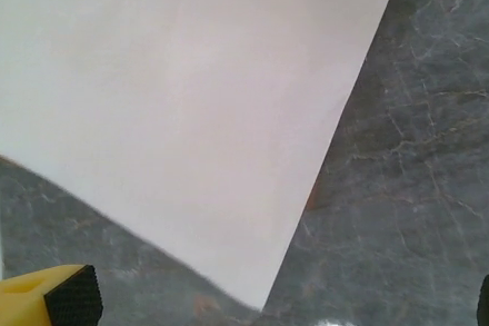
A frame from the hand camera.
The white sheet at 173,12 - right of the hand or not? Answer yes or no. no
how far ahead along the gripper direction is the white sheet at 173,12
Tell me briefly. Around 124 millimeters forward.
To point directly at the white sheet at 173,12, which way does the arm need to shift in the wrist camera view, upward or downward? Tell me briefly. Up, in the camera frame.
